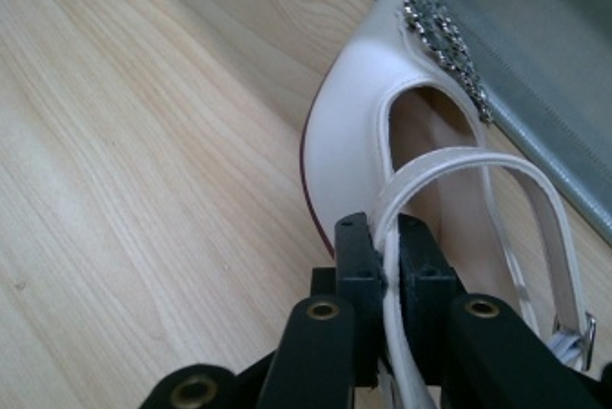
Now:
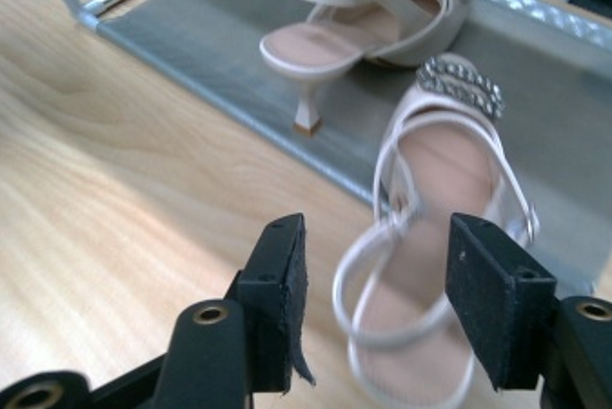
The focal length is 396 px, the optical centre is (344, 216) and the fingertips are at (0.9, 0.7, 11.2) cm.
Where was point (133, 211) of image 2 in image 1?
[176, 32]
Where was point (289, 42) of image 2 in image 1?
out of view
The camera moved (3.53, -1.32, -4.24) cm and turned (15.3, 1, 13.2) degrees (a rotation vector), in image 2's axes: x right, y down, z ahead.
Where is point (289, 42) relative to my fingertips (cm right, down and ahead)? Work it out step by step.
Same point in image 1: out of view, so can't triangulate
Depth ≈ 23.0 cm
Right of the camera = (x - centre x) * depth / focal length = (289 - 344) * 23.0 / 396 = -3.2 cm
Down from the camera = (y - centre y) * depth / focal length = (42 - 216) * 23.0 / 396 = -10.1 cm
Offset = (right, down, depth) - fingertips = (-3.2, -10.1, 23.0) - (0.9, 0.7, 11.2) = (-4.1, -10.8, 11.8) cm
Between the fingers? no
